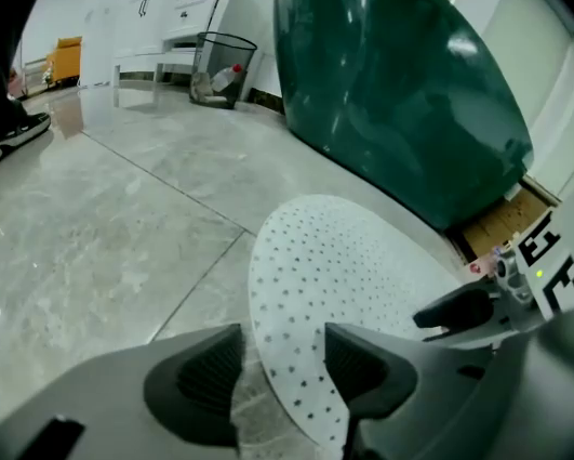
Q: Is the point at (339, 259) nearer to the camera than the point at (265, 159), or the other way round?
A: the point at (339, 259)
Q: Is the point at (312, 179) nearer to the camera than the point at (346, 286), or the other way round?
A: the point at (346, 286)
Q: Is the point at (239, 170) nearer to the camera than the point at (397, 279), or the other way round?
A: the point at (397, 279)
